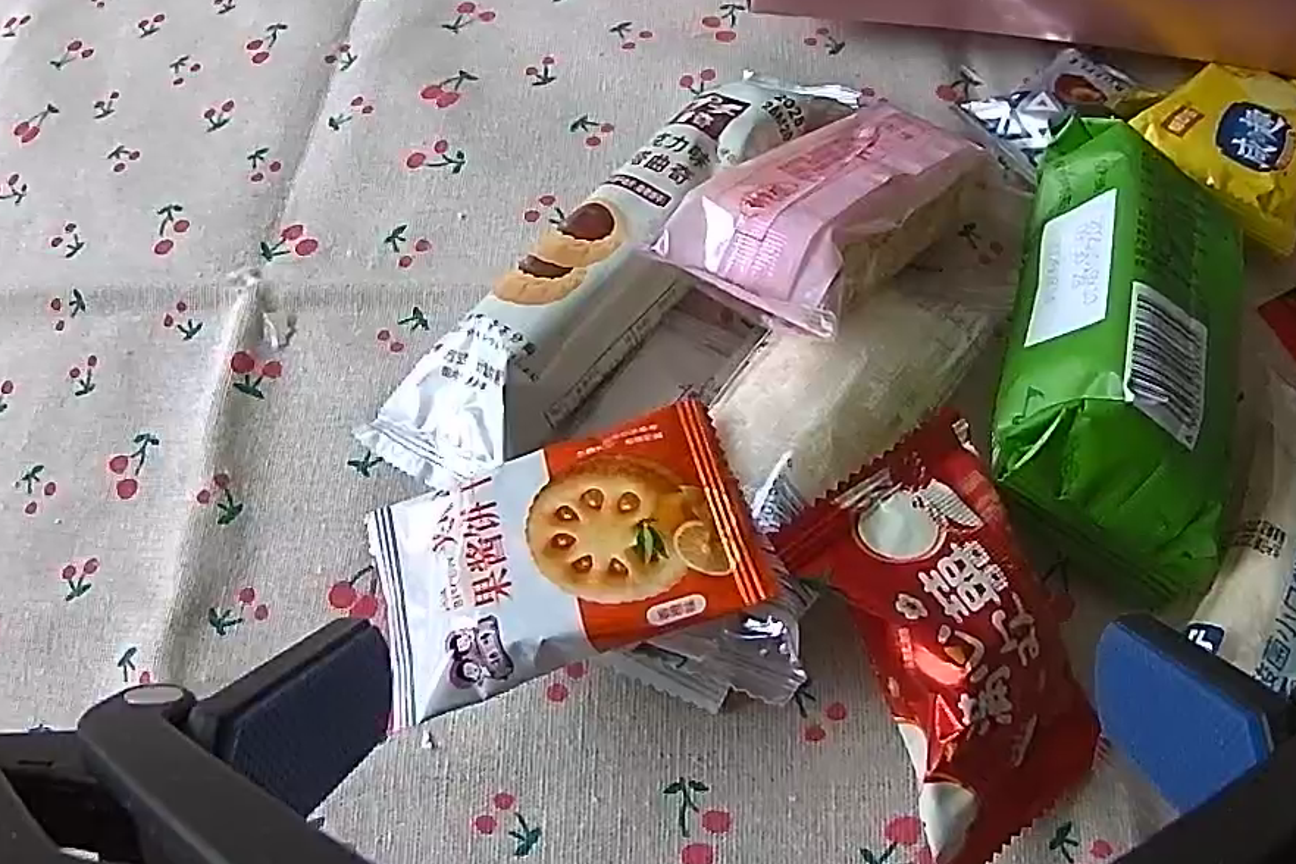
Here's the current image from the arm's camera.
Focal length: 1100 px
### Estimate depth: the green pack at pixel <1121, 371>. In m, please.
Roughly 0.205 m.

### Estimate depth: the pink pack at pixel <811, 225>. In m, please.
Roughly 0.217 m.

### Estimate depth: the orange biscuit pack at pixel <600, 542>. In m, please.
Roughly 0.191 m.

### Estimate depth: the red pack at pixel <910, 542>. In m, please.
Roughly 0.197 m.

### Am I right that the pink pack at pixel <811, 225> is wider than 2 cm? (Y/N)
Y.

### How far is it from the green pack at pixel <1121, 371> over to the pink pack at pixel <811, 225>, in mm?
Roughly 68 mm.

